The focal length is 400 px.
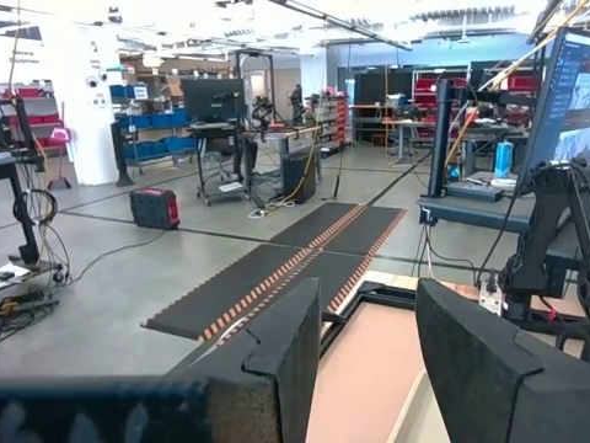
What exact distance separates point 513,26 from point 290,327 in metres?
7.901

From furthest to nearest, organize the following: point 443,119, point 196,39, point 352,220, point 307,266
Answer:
point 196,39
point 352,220
point 307,266
point 443,119

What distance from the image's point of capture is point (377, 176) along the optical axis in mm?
6648

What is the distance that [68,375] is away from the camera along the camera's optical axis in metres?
2.361

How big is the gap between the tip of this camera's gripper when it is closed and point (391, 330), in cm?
84.7

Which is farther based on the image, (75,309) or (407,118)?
(407,118)

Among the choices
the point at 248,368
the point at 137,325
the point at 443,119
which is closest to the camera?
the point at 248,368

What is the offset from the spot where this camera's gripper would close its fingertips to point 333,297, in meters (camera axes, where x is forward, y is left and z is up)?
(2.853, -0.275, -0.546)

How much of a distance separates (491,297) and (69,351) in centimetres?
256.9

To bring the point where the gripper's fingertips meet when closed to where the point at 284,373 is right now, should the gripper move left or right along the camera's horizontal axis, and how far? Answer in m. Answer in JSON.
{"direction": "left", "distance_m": 0.022}

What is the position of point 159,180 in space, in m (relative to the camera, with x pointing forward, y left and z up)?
(7.045, 2.296, 0.701)

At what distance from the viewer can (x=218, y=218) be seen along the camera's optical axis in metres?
5.072

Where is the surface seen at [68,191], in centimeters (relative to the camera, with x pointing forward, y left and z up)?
(678.4, 364.7, 48.4)

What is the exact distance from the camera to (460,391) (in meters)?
0.075

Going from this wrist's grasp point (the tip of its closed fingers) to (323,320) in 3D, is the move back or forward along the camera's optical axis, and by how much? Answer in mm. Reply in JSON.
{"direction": "forward", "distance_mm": 812}

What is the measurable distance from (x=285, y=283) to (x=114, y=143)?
193.68 inches

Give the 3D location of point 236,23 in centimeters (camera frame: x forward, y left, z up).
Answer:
(680.1, 96.2, 331.3)

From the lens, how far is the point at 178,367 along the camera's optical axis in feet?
7.635

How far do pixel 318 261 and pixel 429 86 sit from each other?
486.9 centimetres

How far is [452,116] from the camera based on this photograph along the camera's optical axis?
135.7cm

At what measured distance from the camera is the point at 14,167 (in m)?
3.217

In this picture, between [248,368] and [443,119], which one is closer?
[248,368]

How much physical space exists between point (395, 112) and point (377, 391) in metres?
7.120

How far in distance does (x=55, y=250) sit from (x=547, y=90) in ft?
13.177

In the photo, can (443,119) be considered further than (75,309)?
No

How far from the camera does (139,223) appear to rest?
16.171ft

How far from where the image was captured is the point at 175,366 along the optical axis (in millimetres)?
2347
